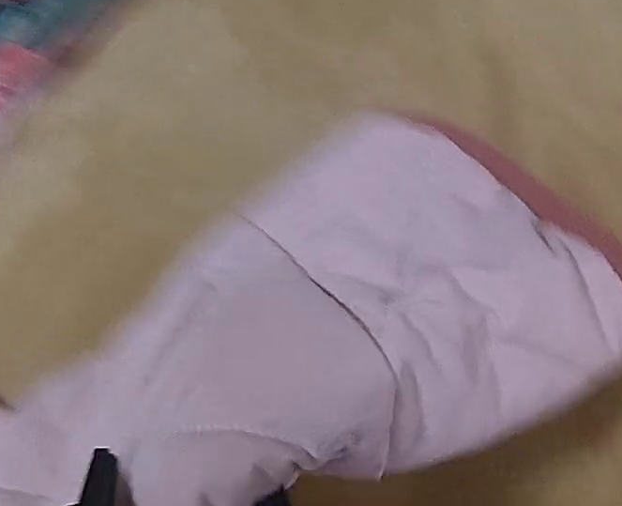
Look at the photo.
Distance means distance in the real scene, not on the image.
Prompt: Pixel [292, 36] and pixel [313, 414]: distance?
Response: Roughly 0.277 m.

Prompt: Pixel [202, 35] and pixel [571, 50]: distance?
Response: Roughly 0.268 m.

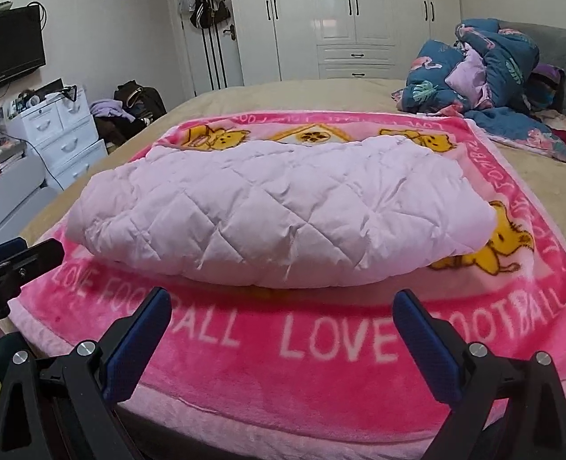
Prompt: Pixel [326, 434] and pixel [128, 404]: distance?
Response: Roughly 0.209 m.

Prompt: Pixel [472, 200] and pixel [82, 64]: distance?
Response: Roughly 2.593 m.

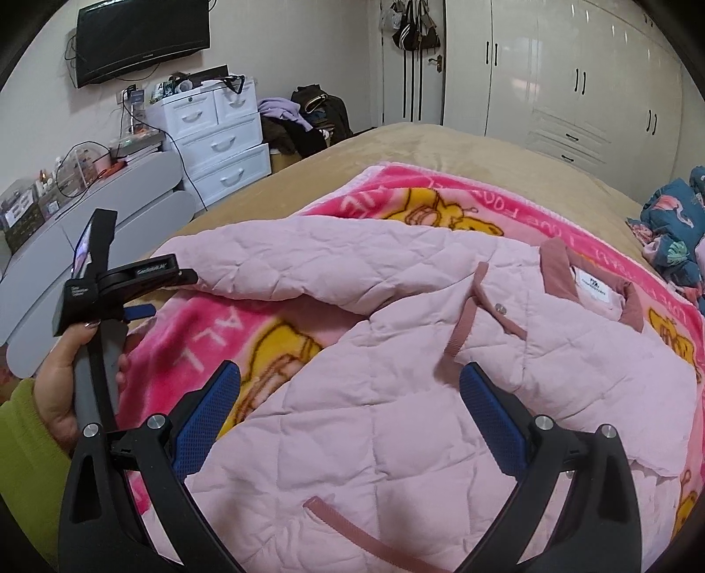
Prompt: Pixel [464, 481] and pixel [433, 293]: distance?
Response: Roughly 0.201 m.

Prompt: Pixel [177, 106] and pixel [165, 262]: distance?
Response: Roughly 1.163 m.

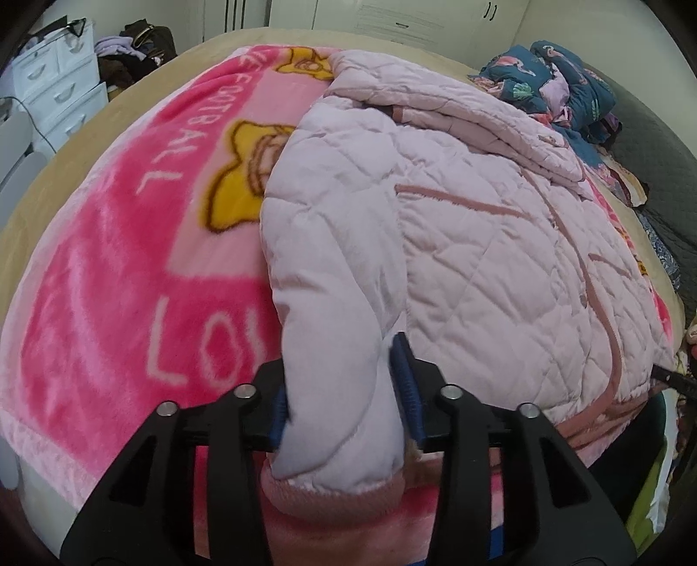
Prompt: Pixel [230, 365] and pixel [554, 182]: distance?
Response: Roughly 0.487 m.

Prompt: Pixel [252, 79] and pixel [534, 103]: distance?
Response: Roughly 0.994 m.

